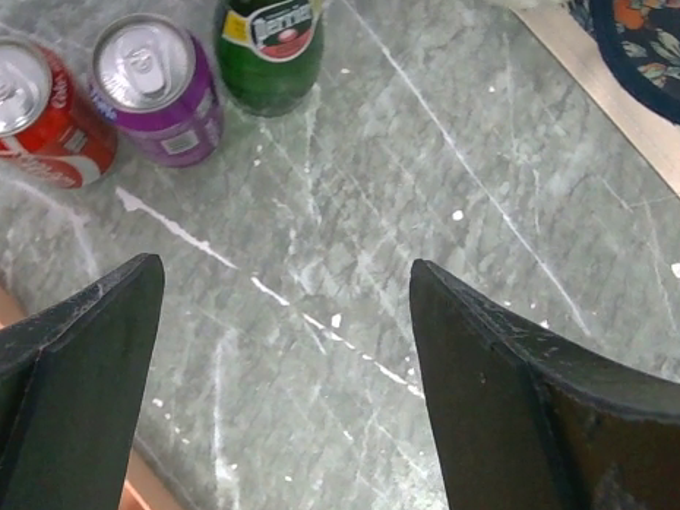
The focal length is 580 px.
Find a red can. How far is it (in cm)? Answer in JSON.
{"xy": [18, 104], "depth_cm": 29.0}
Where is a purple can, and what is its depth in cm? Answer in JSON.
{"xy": [154, 89], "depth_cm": 29.2}
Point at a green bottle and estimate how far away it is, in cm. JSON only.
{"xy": [268, 21], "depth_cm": 28.5}
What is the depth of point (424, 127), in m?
0.412
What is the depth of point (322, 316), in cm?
38.8
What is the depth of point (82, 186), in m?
0.398
